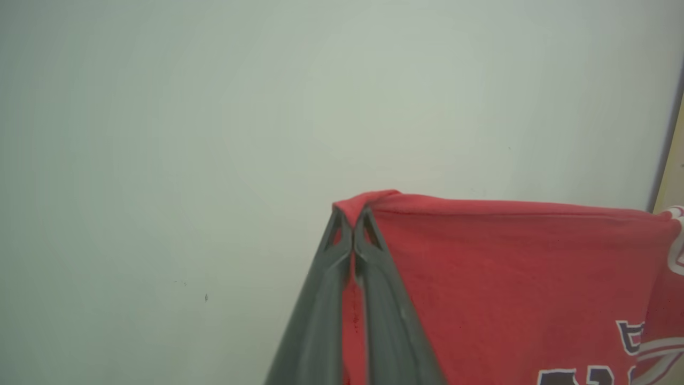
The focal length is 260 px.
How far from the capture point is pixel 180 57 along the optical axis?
0.970 ft

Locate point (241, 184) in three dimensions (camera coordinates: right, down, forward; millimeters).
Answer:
(-133, -25, 333)

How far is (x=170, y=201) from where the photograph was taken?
298 millimetres

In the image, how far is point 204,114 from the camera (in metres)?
0.310

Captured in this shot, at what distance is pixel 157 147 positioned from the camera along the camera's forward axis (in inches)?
11.41

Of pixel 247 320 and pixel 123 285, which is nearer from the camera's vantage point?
pixel 123 285

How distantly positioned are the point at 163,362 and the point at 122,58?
1.163 ft

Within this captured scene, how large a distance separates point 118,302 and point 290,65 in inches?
14.18

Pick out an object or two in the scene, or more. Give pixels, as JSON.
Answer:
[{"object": "garment", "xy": [507, 277]}]

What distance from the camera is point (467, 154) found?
49.9 centimetres

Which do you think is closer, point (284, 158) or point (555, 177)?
point (284, 158)

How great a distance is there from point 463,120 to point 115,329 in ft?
1.998

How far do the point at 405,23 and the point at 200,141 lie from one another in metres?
0.381

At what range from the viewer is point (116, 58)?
0.878 ft

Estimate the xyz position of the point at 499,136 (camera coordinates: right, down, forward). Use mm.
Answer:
(323, -140, 532)

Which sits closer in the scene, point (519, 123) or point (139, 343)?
point (139, 343)

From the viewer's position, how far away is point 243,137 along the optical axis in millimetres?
332

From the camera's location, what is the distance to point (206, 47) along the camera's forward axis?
0.307 m
